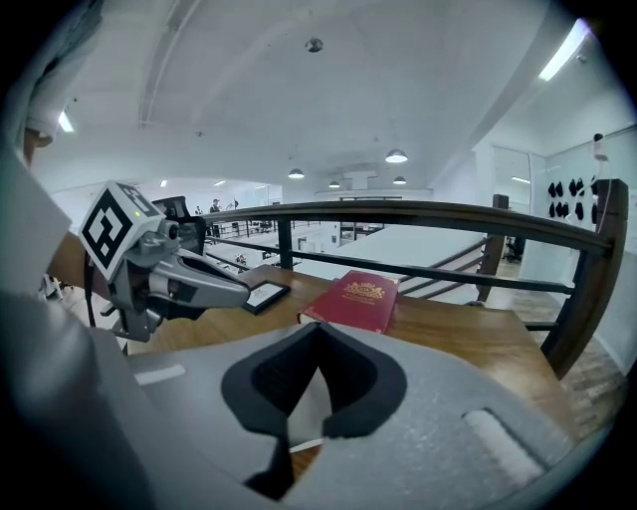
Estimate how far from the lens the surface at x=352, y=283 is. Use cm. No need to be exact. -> 42 cm
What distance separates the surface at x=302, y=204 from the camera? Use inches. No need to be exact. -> 24 in
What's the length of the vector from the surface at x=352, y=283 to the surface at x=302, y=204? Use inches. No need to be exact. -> 15 in
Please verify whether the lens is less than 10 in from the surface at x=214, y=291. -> yes
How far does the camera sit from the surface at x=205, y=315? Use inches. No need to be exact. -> 13 in
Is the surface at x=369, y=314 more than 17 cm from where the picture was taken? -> yes
